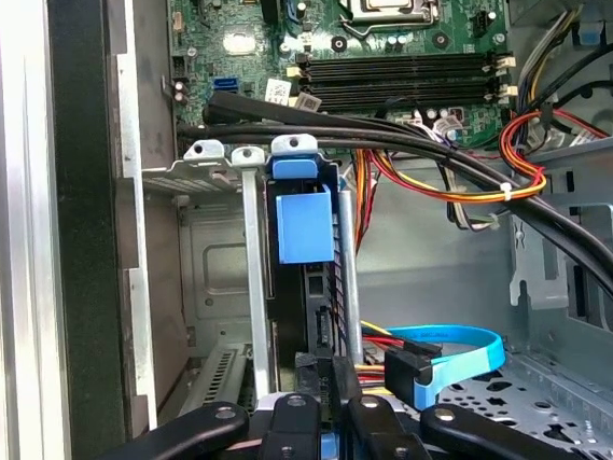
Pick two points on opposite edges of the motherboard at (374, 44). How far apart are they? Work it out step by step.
Real size ≈ 24.4 cm
Edges: (170, 44), (506, 44)
Size in pixels = 506 - 170 = 336 px
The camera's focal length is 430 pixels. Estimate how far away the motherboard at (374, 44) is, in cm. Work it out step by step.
Distance = focal length * real size / size in pixels = 430 * 24.4 / 336 = 31.2 cm
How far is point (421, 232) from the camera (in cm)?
32.2
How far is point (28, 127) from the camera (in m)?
0.31
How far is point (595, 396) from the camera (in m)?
0.22
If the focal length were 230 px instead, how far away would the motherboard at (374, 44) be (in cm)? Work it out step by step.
Distance = focal length * real size / size in pixels = 230 * 24.4 / 336 = 16.7 cm
